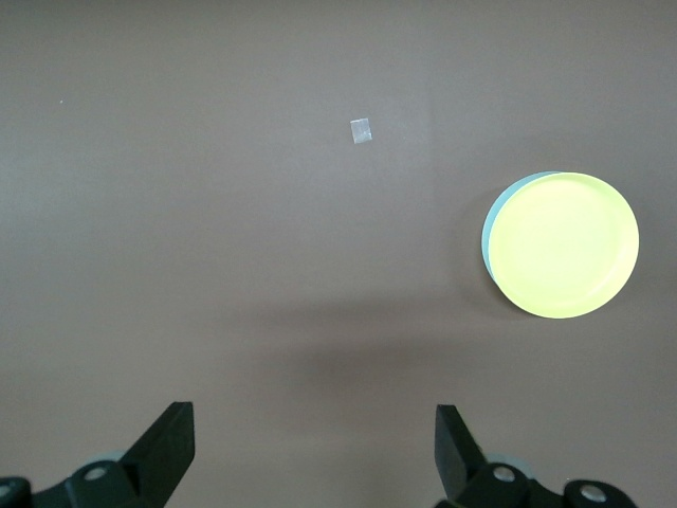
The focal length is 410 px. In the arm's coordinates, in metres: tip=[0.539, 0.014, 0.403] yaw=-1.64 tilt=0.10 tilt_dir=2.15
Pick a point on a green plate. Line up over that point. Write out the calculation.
Green plate: pixel (495, 234)
Spot straight below the gripper: (357, 260)
Gap right in the image ≈ 0.175 m
Gap up in the image ≈ 0.037 m
Image right, in the arm's axes = (cos(yaw), sin(yaw)) = (cos(-1.64), sin(-1.64)) = (-0.069, -0.998)
Image up, in the arm's axes = (-sin(yaw), cos(yaw)) = (0.998, -0.069)
Move = gap right × image right + gap up × image up = 0.175 × (-0.069, -0.998) + 0.037 × (0.998, -0.069) = (0.025, -0.177) m
New position = tip + move = (0.539, 0.014) + (0.025, -0.177) = (0.564, -0.163) m
Length of the move = √(0.025² + (-0.177)²) = 0.179 m
Already lined up (within 0.02 m)? 0.179 ≥ 0.02, so no
